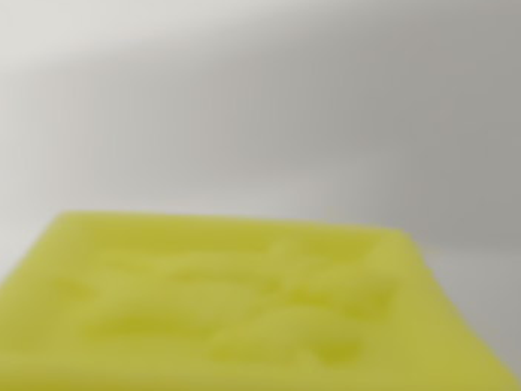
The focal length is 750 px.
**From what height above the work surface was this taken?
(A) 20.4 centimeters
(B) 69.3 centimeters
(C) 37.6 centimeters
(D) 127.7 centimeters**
(A) 20.4 centimeters

